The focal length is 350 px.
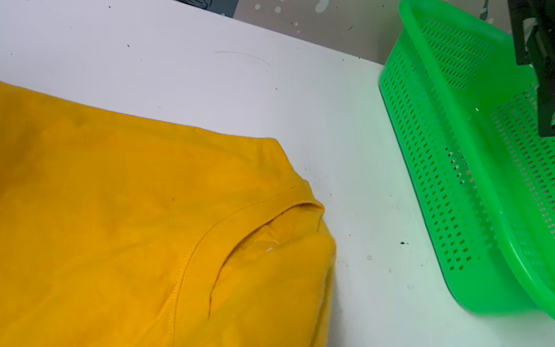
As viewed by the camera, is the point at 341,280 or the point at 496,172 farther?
the point at 496,172

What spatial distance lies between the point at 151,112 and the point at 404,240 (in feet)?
0.86

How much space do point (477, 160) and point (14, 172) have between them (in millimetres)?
344

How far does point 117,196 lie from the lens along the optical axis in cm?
23.9

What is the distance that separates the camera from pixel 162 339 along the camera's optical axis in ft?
0.64

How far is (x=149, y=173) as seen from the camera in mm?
259

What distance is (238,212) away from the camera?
26.3cm

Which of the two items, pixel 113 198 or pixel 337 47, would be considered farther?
pixel 337 47

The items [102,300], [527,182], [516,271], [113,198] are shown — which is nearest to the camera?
[102,300]

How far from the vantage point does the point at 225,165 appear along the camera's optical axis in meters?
0.29

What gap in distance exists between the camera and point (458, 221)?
1.070 feet

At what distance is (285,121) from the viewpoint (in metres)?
0.36

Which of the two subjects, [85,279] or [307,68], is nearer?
[85,279]

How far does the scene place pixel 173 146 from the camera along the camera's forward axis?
27.7 cm

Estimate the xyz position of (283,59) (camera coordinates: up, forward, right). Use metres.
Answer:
(0.121, 0.411, 0.007)

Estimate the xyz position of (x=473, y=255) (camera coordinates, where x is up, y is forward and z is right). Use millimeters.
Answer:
(-68, 310, 174)

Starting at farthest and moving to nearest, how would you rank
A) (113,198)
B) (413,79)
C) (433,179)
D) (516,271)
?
(413,79) > (433,179) > (516,271) > (113,198)

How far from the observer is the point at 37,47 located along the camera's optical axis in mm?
281

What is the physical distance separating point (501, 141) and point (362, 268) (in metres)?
0.35

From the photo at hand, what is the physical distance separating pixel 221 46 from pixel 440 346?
34.0cm

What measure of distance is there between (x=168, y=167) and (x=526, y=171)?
47.3cm

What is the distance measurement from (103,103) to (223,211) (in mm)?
127

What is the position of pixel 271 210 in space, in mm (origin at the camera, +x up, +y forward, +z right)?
(-27, 276, -4)
